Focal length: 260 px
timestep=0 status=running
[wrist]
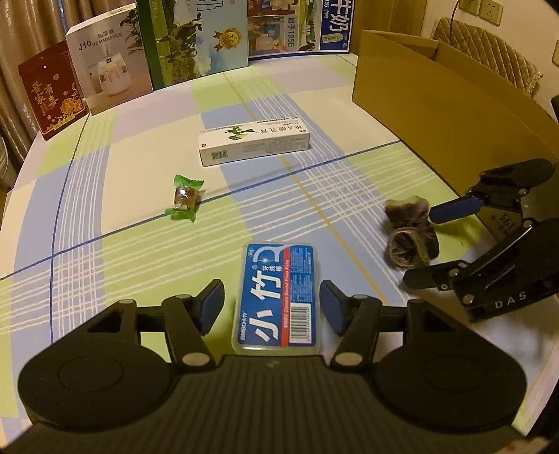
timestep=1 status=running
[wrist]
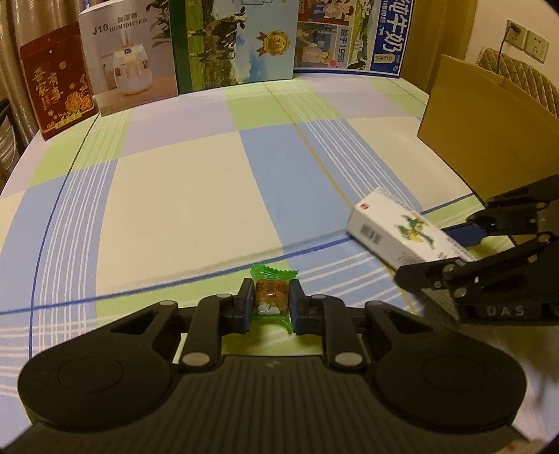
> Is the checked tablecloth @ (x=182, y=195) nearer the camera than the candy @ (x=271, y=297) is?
No.
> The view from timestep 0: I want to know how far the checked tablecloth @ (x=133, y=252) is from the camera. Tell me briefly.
Looking through the camera, the checked tablecloth @ (x=133, y=252) is about 220 mm away.
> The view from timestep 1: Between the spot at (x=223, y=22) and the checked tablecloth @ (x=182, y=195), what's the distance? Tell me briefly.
Measured point to point, the spot at (x=223, y=22) and the checked tablecloth @ (x=182, y=195) are 283 mm apart.
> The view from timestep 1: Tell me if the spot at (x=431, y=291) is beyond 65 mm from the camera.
Yes.
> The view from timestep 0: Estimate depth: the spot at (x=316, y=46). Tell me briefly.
The distance from the camera to the spot at (x=316, y=46) is 522 mm.
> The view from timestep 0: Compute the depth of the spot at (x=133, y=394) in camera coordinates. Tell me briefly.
From where the picture was taken, the spot at (x=133, y=394) is about 42 mm away.
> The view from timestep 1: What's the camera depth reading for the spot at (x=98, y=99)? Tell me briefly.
The camera sees the spot at (x=98, y=99) at a depth of 304 mm.
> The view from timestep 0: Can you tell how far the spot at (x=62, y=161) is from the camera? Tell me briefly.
The distance between the lens and the spot at (x=62, y=161) is 306 mm.
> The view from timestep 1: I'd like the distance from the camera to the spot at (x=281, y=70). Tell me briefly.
The range from the camera to the spot at (x=281, y=70) is 399 mm.
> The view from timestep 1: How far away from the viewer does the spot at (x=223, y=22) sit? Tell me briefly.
The depth of the spot at (x=223, y=22) is 299 mm.
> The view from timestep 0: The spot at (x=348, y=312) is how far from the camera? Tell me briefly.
The range from the camera to the spot at (x=348, y=312) is 100 mm.
